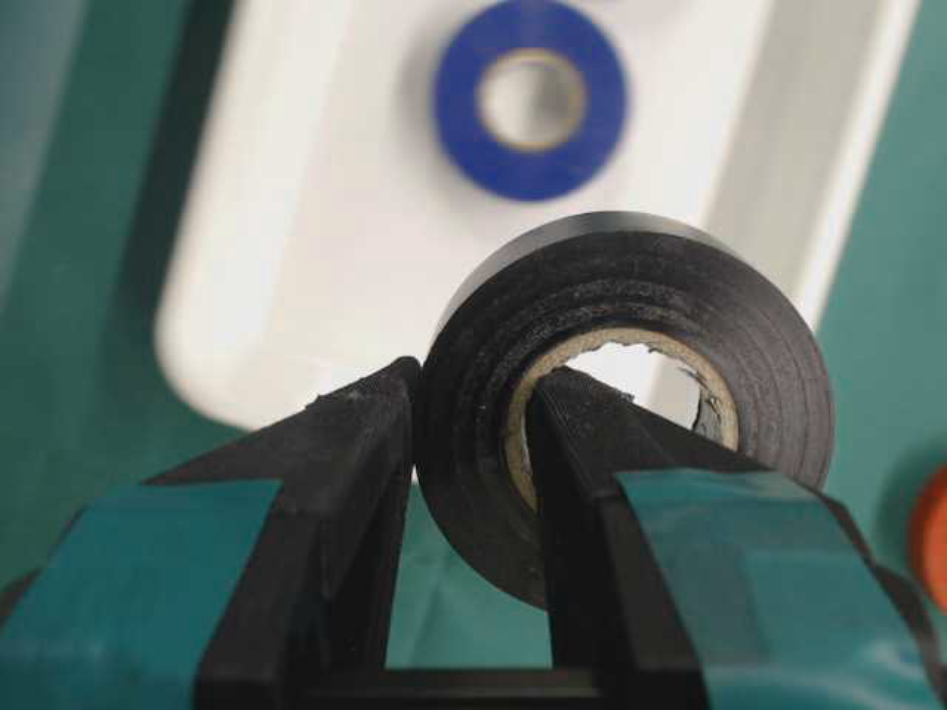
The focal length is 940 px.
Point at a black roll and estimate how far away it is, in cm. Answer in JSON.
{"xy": [597, 274], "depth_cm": 14.0}
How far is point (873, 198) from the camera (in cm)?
36.6
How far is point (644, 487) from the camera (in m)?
0.10
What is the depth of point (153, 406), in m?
0.38
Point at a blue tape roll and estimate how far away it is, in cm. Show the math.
Location: (511, 25)
Endpoints: (434, 99), (626, 99)
Apparent span = 626 - 434 = 192 px
Real span ≈ 7.1 cm
Distance = focal length × real span / apparent span = 940 × 7.1 / 192 = 34.8 cm
